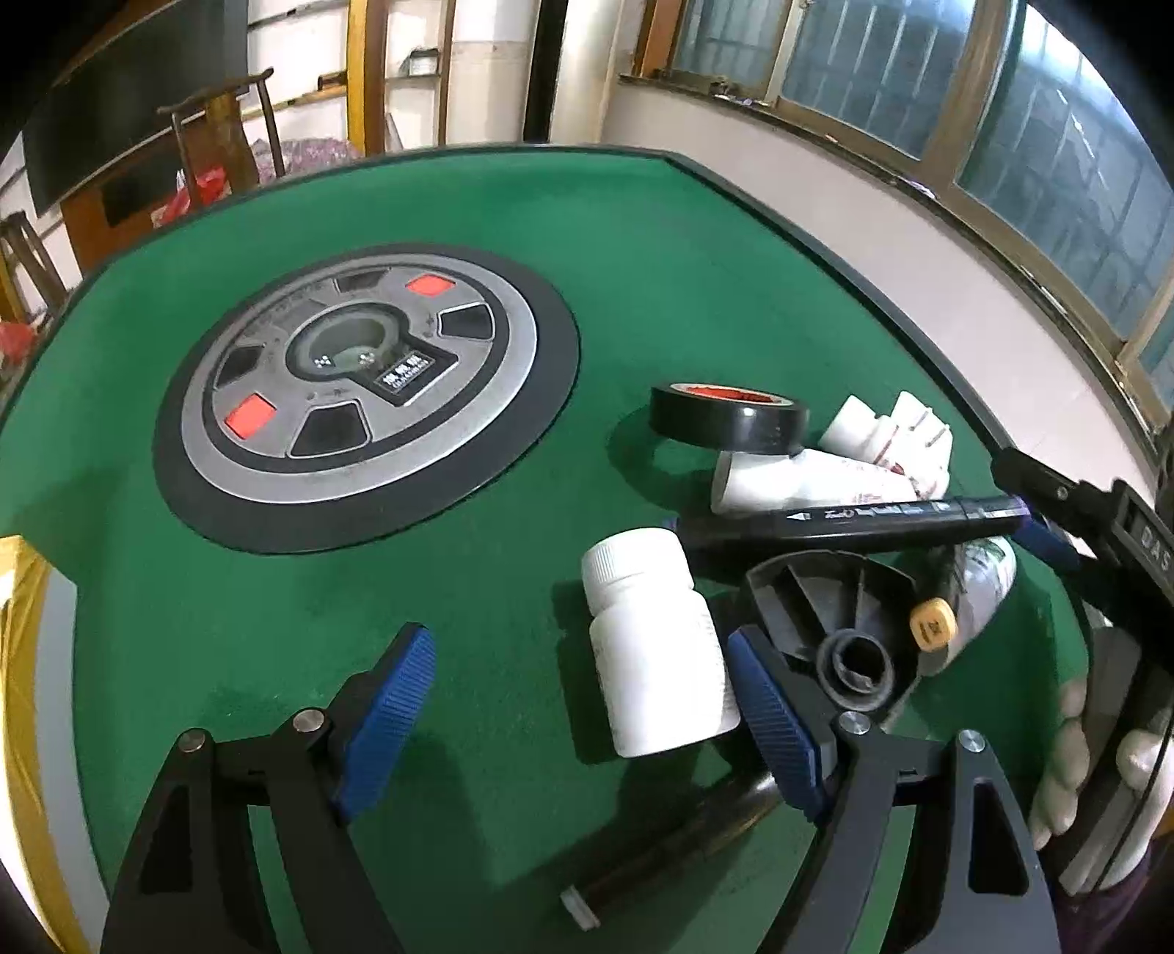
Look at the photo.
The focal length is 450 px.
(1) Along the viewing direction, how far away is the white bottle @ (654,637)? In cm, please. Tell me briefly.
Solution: The white bottle @ (654,637) lies at roughly 10cm from the camera.
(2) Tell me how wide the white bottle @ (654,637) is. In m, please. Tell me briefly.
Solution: The white bottle @ (654,637) measures 0.03m across.
